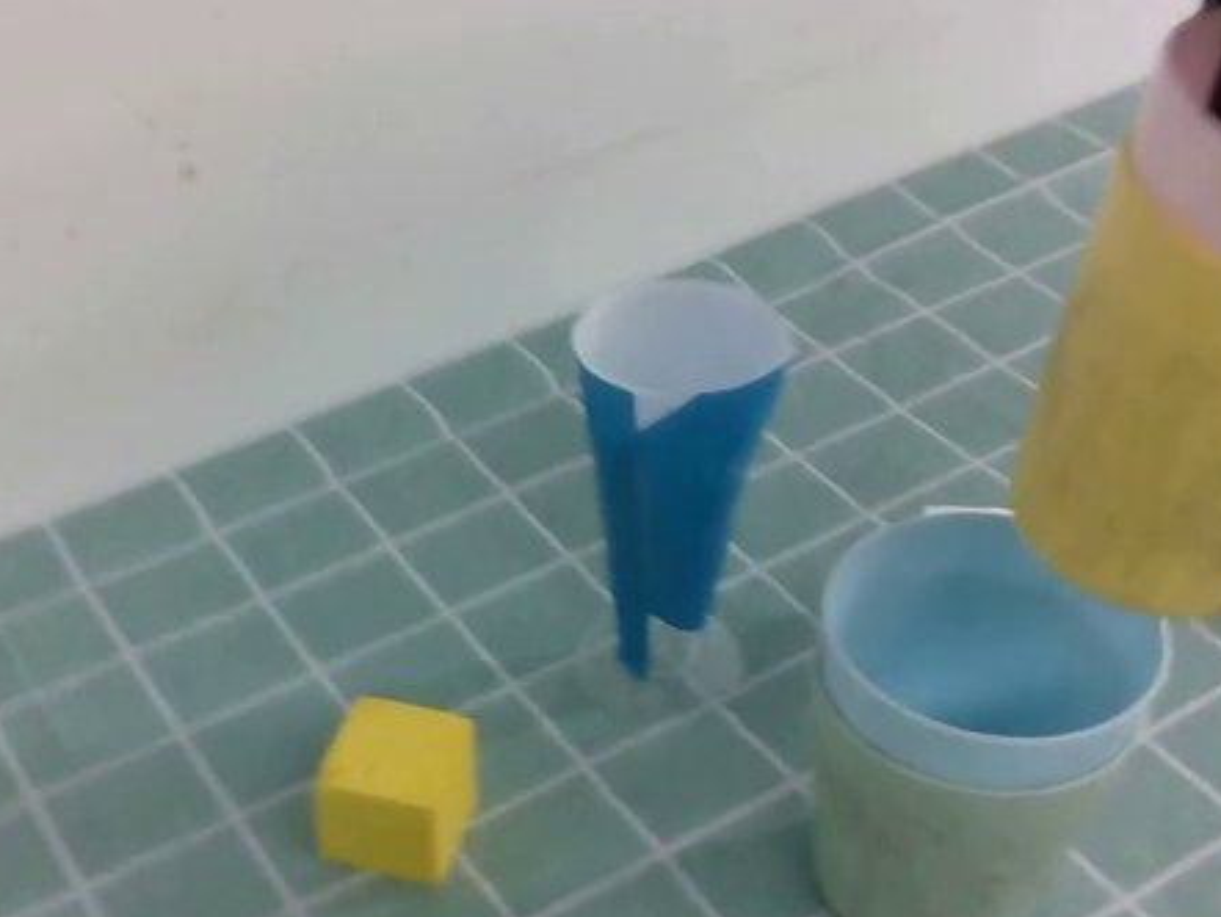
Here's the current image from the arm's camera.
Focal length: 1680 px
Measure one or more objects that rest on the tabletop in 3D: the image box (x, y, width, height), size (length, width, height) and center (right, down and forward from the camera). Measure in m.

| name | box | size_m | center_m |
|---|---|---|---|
| light blue cup | [820, 514, 351, 279] | [0.078, 0.066, 0.112] | [0.084, 0.084, 0.436] |
| yellow block | [315, 699, 163, 185] | [0.040, 0.037, 0.037] | [-0.059, 0.099, 0.475] |

